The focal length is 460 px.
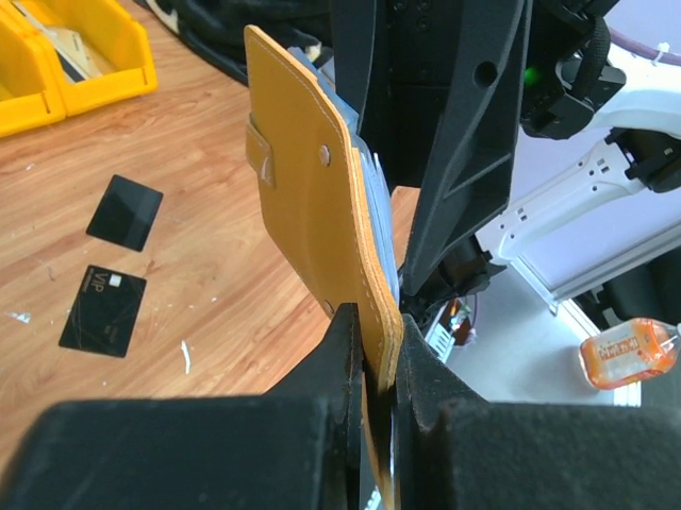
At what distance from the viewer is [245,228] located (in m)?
0.58

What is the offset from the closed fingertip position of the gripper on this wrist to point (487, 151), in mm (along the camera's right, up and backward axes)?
(49, 64, -41)

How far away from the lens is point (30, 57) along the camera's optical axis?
45.7 cm

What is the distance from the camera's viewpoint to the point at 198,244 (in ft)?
1.76

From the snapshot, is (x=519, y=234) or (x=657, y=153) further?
(x=519, y=234)

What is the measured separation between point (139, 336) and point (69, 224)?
13.0 cm

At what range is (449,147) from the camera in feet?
0.52

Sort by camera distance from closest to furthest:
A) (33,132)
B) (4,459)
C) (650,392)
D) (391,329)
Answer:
(391,329) < (4,459) < (33,132) < (650,392)

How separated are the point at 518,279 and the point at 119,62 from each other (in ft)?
2.43

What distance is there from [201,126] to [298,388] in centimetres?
60.0

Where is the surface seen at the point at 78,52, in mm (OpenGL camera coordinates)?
(-302, 234, -560)

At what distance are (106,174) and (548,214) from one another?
49.9 cm

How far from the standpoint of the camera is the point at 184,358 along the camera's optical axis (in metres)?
0.46

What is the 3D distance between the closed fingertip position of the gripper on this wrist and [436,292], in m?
0.53

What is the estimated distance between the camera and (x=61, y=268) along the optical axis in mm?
445

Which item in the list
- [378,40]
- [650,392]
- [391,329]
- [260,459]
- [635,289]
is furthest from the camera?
[650,392]

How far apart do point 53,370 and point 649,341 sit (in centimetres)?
84.8

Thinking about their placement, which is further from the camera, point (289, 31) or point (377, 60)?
point (289, 31)

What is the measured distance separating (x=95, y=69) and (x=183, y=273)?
0.27 m

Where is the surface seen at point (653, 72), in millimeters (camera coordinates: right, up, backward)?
(239, 140, -328)

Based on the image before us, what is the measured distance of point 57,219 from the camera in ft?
1.53

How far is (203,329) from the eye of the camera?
48.9 cm

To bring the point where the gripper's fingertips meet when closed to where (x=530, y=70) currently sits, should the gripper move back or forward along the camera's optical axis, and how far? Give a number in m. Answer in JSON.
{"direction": "forward", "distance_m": 0.124}

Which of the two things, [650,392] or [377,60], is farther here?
[650,392]

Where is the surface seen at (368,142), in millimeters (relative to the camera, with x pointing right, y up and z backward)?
(12, 44, -183)

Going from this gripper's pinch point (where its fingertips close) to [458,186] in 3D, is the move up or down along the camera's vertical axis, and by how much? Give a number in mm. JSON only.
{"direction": "up", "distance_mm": 46}

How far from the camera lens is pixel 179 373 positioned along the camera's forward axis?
1.489 ft
